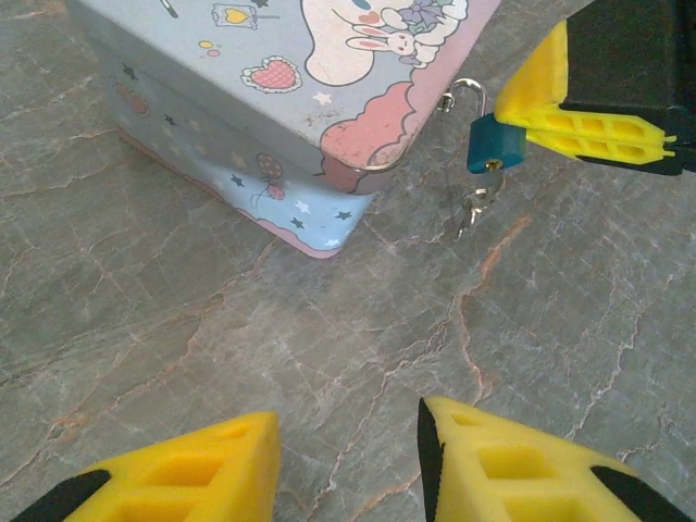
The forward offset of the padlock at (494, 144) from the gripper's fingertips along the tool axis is 0.120 m.
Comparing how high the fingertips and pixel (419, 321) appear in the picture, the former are lower.
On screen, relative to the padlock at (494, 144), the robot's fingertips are lower.
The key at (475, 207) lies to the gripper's right.
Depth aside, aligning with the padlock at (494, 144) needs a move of 0.062 m right and 0.038 m up.
